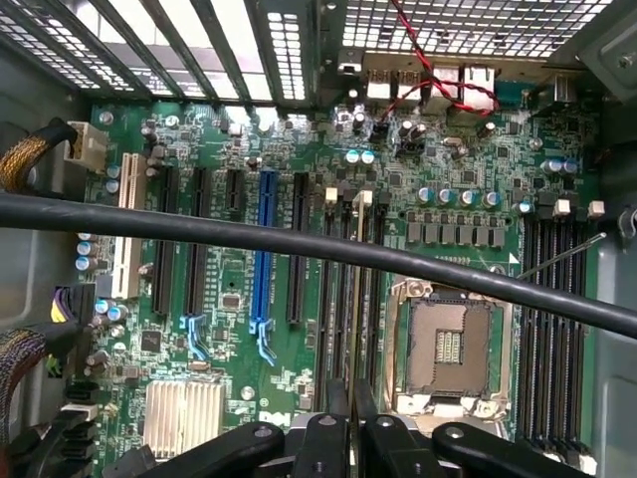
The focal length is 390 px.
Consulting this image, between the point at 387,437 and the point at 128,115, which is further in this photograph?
the point at 128,115

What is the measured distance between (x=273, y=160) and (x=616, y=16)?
182 millimetres

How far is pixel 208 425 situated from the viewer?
234 mm

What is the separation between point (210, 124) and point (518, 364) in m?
0.244

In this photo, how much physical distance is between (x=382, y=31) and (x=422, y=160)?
8.2 centimetres

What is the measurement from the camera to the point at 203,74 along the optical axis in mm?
210

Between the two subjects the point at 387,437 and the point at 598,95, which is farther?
the point at 598,95

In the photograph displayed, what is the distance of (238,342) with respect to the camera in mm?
241

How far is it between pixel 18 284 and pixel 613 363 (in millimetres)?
337

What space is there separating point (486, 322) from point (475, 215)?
0.066 meters

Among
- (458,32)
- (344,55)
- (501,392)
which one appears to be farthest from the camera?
(501,392)

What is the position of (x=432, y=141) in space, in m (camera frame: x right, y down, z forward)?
(0.072, -0.064, 0.247)

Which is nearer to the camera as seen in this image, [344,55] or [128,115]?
[344,55]

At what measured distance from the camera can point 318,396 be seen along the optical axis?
238 mm

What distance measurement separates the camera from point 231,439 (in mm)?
94

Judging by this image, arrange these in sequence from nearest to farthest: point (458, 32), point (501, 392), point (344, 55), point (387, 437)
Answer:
1. point (387, 437)
2. point (458, 32)
3. point (344, 55)
4. point (501, 392)

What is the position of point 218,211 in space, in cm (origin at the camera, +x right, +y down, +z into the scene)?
(-6.2, -2.0, 24.5)

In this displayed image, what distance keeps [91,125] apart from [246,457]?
0.214 meters

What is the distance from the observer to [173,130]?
0.810 ft

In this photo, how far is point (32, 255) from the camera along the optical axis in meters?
0.214

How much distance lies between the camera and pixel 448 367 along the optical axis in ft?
0.783

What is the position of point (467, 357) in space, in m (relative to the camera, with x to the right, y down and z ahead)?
(0.092, 0.070, 0.239)

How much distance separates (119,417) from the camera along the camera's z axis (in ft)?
0.783
